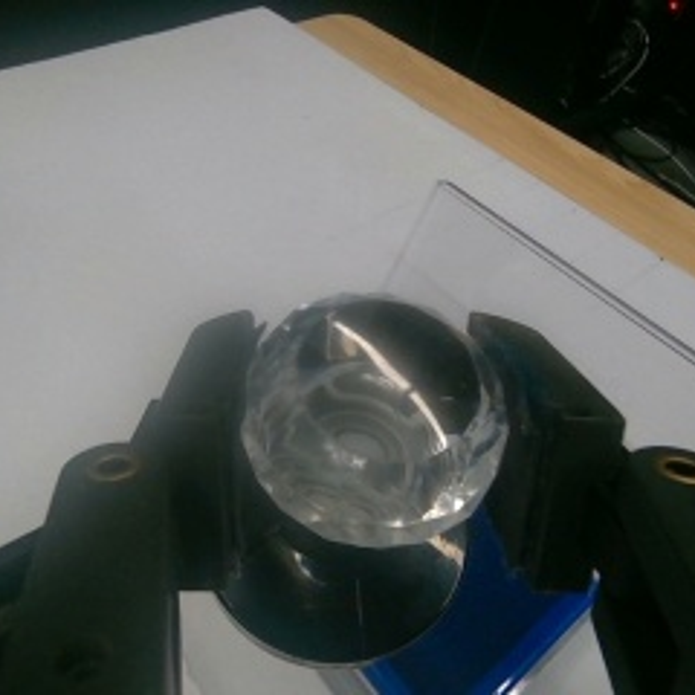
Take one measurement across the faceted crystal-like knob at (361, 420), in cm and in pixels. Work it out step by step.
Real size ≈ 3.4 cm
Edge pixels: (247, 412), (504, 432)
Apparent size = √((504 - 247)² + (432 - 412)²) = 258 px
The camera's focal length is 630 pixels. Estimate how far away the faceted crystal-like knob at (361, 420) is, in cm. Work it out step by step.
Depth = focal length × real size / apparent size = 630 × 3.4 / 258 = 8.3 cm
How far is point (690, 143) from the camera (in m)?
1.696
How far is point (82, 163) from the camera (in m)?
0.381
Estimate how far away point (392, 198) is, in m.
0.383
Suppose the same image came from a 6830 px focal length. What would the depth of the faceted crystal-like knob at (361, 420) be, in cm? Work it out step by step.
Depth = focal length × real size / apparent size = 6830 × 3.4 / 258 = 90.0 cm
